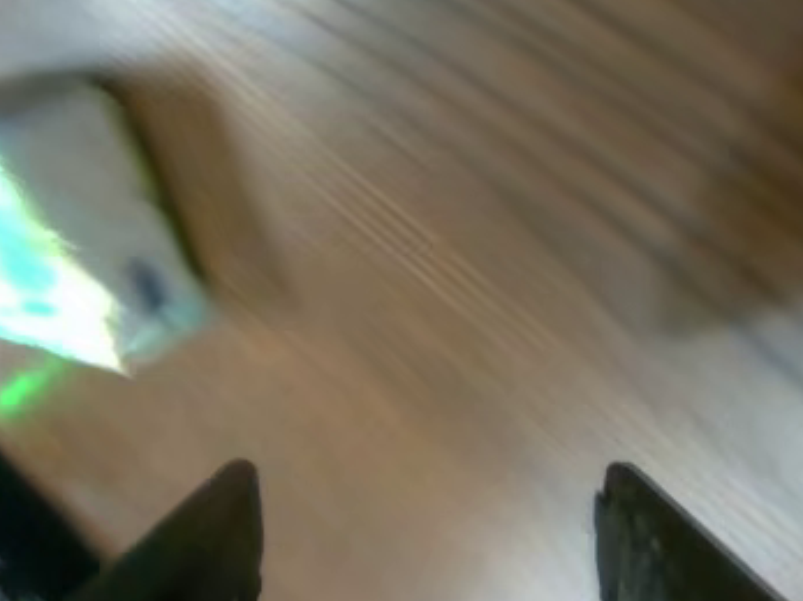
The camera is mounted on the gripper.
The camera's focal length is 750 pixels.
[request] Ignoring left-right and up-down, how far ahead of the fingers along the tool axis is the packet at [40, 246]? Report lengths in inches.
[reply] Roughly 2.2in.
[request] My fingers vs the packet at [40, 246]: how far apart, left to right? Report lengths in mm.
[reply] 74mm left, approximately.
